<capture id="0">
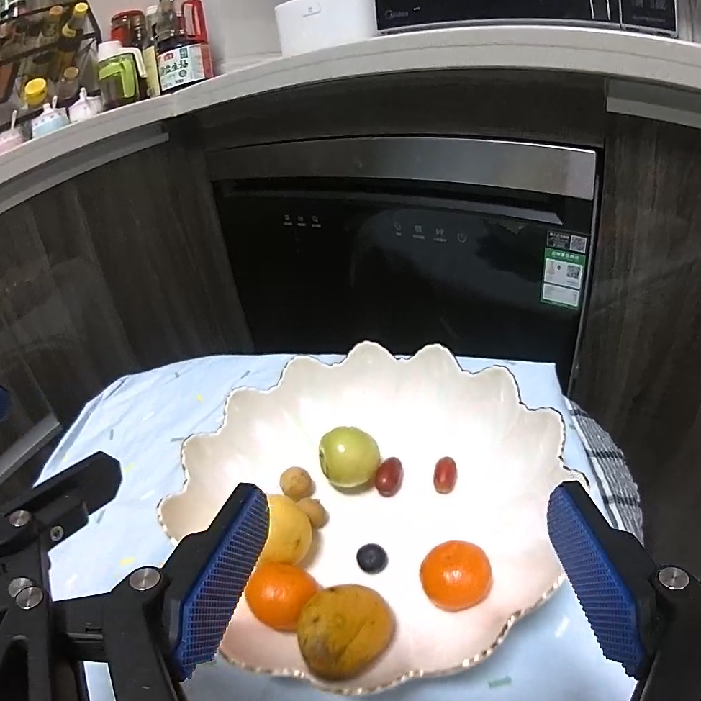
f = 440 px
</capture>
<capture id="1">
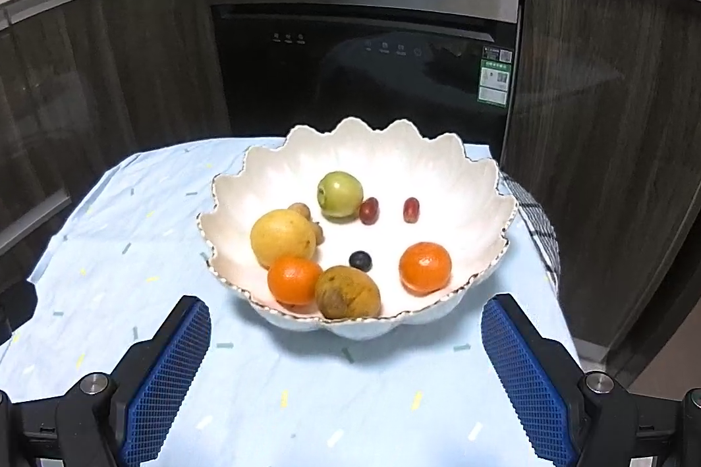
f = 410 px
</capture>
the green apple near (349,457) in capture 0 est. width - 46mm
